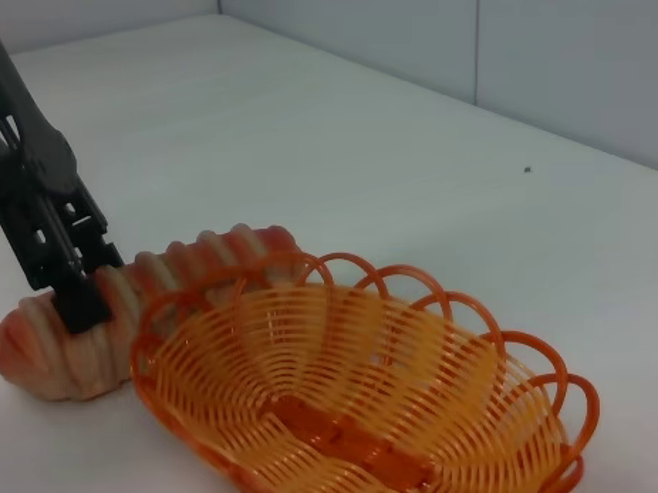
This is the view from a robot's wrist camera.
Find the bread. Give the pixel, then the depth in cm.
(186,270), 38.8 cm
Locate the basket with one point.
(350,425)
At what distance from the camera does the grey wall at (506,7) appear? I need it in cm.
59.6 cm.
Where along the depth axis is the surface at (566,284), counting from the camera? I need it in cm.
42.5 cm.
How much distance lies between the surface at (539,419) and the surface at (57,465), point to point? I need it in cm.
18.3 cm.
